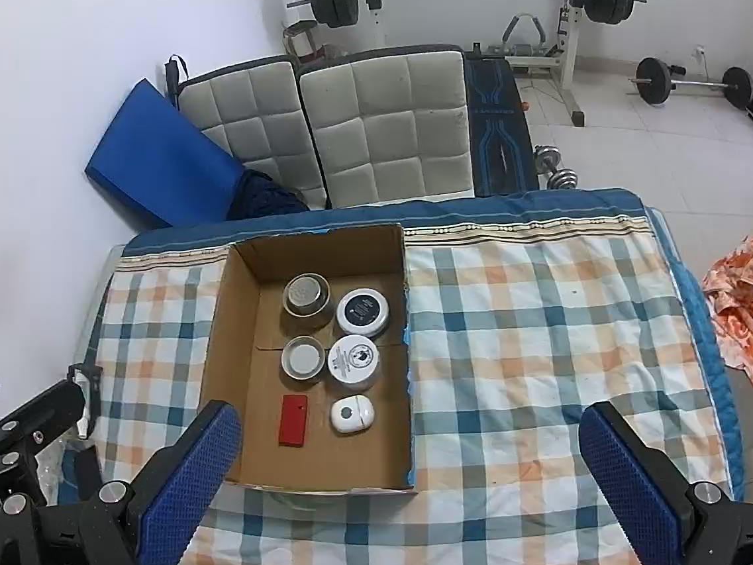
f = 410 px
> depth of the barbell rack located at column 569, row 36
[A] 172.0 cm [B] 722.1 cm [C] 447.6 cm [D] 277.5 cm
A
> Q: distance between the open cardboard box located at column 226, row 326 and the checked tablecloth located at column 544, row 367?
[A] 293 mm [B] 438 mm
B
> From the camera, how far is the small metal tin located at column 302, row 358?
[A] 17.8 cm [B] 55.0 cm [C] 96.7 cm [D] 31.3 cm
B
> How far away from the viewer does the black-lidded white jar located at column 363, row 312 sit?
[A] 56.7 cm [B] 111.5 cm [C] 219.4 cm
A
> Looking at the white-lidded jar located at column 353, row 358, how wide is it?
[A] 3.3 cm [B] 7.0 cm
B
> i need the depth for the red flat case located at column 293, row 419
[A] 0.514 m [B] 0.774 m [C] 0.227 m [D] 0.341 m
A
